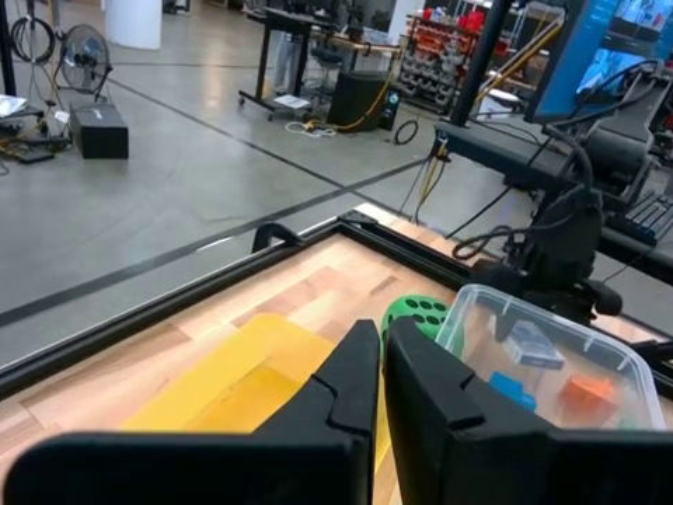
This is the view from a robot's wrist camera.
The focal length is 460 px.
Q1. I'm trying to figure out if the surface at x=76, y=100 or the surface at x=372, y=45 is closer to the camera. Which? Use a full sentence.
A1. Comparing how far the surface at x=76, y=100 and the surface at x=372, y=45 are from the camera, the nearer is the surface at x=76, y=100.

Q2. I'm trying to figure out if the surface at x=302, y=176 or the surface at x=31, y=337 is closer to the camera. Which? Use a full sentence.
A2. Comparing how far the surface at x=302, y=176 and the surface at x=31, y=337 are from the camera, the nearer is the surface at x=31, y=337.

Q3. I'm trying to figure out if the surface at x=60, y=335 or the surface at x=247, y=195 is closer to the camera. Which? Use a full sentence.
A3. Comparing how far the surface at x=60, y=335 and the surface at x=247, y=195 are from the camera, the nearer is the surface at x=60, y=335.

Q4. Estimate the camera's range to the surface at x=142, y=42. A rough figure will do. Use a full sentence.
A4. The range from the camera to the surface at x=142, y=42 is 5.4m.

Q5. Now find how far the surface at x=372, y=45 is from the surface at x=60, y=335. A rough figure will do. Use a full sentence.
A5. The segment joining the surface at x=60, y=335 and the surface at x=372, y=45 has a length of 4.6m.

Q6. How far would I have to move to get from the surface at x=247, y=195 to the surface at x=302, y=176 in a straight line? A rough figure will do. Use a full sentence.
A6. A straight line from the surface at x=247, y=195 to the surface at x=302, y=176 would be 0.7m long.

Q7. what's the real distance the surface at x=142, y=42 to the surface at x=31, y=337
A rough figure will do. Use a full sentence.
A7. As the crow flies, the surface at x=142, y=42 to the surface at x=31, y=337 is 4.8m.

